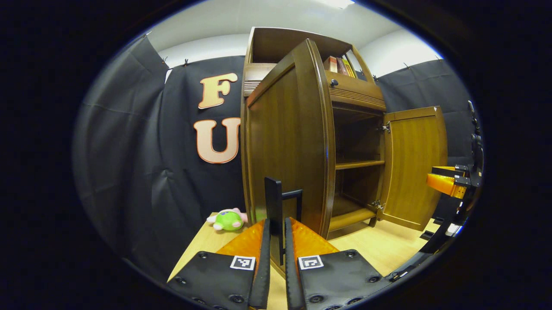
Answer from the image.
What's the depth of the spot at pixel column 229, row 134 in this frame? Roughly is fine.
823 mm
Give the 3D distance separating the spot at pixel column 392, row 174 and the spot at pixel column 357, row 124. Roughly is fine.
349 mm
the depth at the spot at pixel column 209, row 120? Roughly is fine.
796 mm
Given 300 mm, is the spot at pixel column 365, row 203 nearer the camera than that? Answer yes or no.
no
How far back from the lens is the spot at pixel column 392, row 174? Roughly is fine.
385 mm
